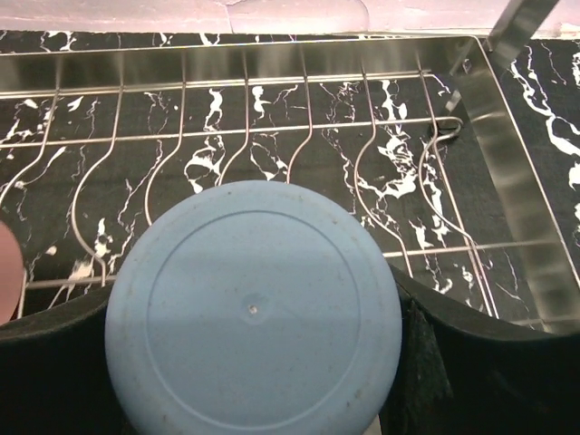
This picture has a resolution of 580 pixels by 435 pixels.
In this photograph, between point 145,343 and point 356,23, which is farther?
point 356,23

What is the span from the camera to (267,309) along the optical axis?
77mm

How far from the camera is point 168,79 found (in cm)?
21.6

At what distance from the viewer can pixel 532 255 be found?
0.239 m

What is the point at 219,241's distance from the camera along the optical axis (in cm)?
8.2

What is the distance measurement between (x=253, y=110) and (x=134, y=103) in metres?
0.092

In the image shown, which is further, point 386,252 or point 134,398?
point 386,252

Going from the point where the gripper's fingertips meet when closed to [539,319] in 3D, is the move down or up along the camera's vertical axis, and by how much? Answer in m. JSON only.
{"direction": "down", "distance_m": 0.046}

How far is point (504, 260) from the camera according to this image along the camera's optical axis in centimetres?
23.7

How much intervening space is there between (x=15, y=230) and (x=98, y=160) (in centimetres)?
6.8

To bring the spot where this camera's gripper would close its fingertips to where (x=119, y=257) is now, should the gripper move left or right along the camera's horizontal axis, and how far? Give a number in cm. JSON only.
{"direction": "left", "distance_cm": 10.1}

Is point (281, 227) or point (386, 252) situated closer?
point (281, 227)

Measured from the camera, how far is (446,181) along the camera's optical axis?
0.257 metres

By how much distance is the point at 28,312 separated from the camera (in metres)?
0.211

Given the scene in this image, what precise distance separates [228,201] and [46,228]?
0.206 m

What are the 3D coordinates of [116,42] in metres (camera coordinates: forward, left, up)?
(0.297, 0.147, 0.151)

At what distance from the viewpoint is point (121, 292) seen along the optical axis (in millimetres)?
78

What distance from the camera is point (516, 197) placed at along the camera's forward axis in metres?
0.252

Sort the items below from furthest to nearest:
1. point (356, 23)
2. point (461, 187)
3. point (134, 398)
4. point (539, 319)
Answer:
point (356, 23) → point (461, 187) → point (539, 319) → point (134, 398)

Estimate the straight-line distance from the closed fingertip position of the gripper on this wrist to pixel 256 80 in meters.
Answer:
0.129

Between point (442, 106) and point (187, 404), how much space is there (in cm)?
28.8

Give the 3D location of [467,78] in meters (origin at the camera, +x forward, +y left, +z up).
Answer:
(0.220, -0.110, 0.089)

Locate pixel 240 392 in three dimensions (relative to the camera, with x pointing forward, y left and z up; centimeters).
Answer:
(7.2, 1.0, -3.5)

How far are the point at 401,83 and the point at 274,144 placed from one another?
0.121 metres

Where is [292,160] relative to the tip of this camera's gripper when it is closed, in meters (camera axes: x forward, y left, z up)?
(0.109, -0.009, 0.060)

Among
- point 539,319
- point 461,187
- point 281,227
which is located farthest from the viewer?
point 461,187

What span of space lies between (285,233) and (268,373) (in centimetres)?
3.1
